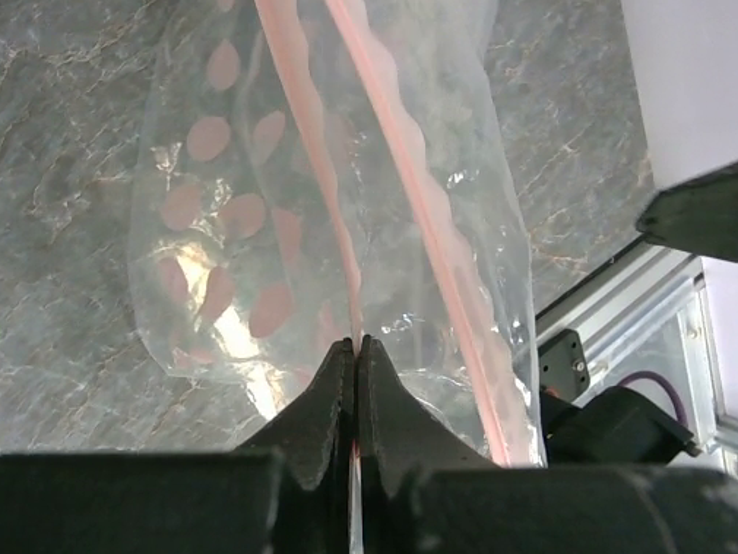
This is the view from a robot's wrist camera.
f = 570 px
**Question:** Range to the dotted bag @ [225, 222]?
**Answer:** ~353 mm

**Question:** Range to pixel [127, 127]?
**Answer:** ~322 mm

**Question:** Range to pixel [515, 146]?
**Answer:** ~474 mm

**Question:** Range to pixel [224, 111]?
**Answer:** ~346 mm

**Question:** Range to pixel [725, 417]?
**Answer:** ~714 mm

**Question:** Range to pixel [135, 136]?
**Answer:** ~324 mm

